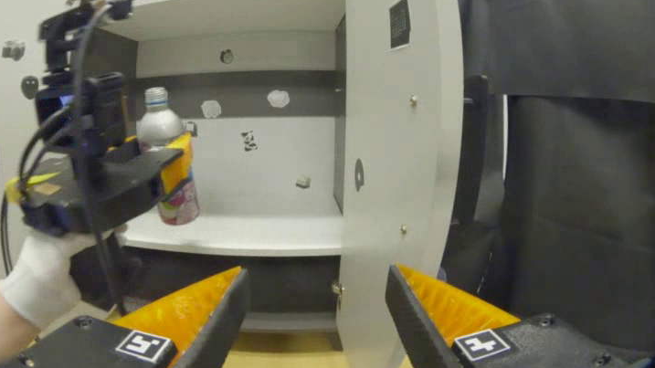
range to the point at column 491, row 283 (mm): 965
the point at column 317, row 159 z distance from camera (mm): 659
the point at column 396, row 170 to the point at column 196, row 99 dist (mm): 544
